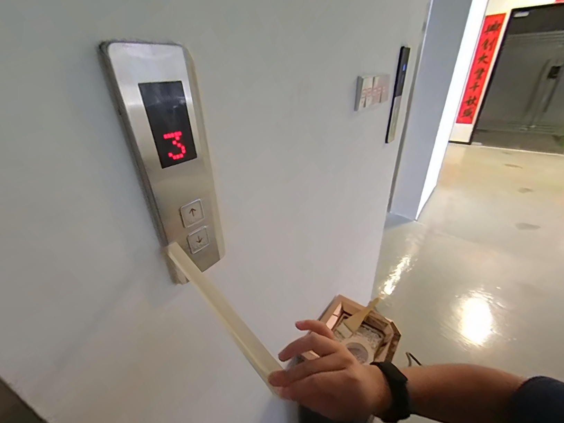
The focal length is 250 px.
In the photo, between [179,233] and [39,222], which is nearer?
[39,222]

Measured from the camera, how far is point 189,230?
0.35 meters

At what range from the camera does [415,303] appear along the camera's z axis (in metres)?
2.32

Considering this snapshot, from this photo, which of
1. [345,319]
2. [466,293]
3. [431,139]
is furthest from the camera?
[431,139]

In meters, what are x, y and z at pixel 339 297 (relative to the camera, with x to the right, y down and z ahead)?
(0.238, 0.358, 1.041)

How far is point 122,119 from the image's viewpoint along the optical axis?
0.26 meters

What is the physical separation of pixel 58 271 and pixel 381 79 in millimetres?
946

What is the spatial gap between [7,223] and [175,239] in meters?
0.15

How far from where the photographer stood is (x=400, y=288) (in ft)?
7.69

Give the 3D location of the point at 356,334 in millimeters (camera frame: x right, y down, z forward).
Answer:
(282, 464, 949)

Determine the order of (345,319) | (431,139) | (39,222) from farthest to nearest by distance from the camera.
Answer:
(431,139), (345,319), (39,222)

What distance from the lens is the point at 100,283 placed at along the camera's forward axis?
290 mm

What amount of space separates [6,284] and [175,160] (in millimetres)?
191

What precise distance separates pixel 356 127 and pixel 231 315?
891 mm

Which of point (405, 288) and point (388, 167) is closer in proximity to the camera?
point (388, 167)

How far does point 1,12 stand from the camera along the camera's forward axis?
0.43 metres

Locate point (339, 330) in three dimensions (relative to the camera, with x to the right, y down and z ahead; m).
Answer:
(0.221, 0.455, 0.960)

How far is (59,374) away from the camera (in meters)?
0.28

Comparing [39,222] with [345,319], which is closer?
[39,222]

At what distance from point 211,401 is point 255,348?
0.90m

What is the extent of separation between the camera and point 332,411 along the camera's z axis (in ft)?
0.84

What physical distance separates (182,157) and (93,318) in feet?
0.71

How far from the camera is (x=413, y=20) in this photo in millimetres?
906
